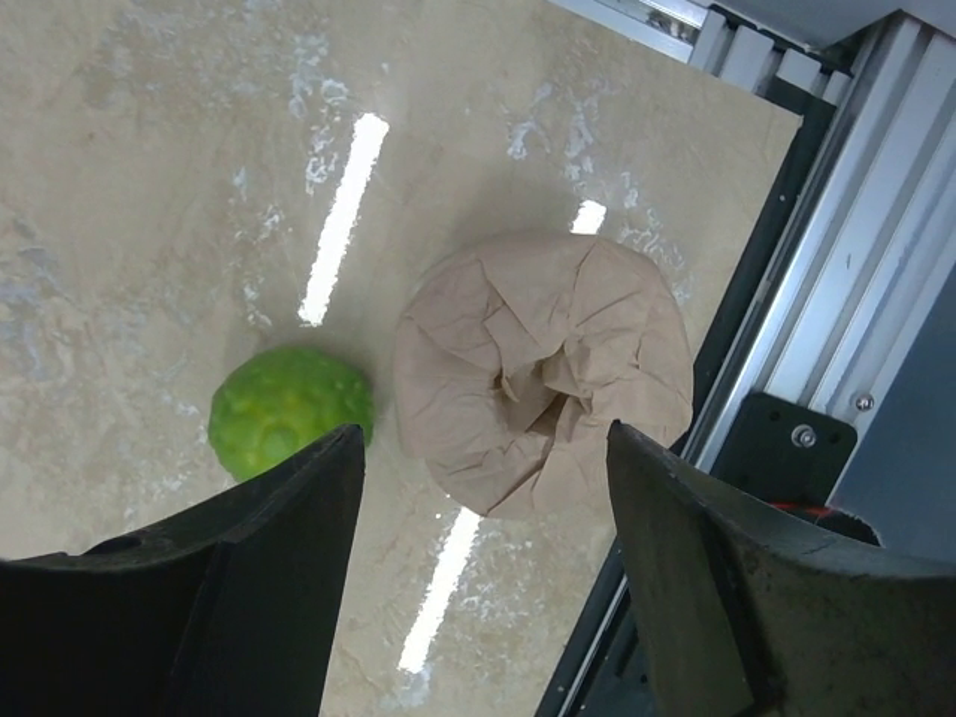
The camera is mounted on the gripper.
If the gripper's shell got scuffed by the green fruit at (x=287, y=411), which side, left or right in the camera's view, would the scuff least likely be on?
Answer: right
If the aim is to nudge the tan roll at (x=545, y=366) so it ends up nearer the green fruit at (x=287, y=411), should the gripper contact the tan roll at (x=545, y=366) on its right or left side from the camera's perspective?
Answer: right
